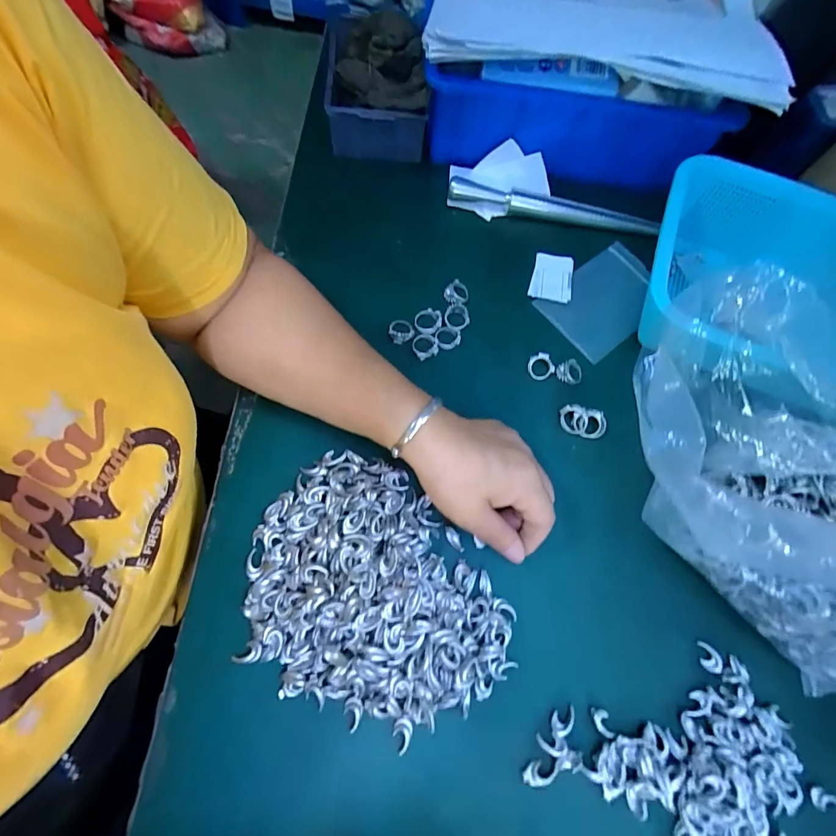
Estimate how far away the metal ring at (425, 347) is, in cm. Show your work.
Edges: (423, 334), (423, 361)
Physical size ≈ 2.4 cm
Size in the image = 361 - 334 = 27 px
Focal length ≈ 420 px
Distance from the camera = focal length × physical size / size in the image = 420 × 2.4 / 27 = 37.3 cm
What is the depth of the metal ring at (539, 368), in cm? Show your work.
Edges: (533, 355), (547, 379)
Physical size ≈ 2.4 cm
Size in the image = √((547 - 533)² + (379 - 355)²) = 28 px
Distance from the camera = focal length × physical size / size in the image = 420 × 2.4 / 28 = 36.0 cm
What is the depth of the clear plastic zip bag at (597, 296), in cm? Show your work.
Edges: (561, 334), (645, 267)
Physical size ≈ 10.2 cm
Size in the image = √((645 - 561)² + (334 - 267)²) = 107 px
Distance from the camera = focal length × physical size / size in the image = 420 × 10.2 / 107 = 40.0 cm
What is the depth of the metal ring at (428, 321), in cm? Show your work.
Edges: (413, 321), (442, 321)
Physical size ≈ 2.5 cm
Size in the image = 442 - 413 = 29 px
Distance from the camera = focal length × physical size / size in the image = 420 × 2.5 / 29 = 36.2 cm
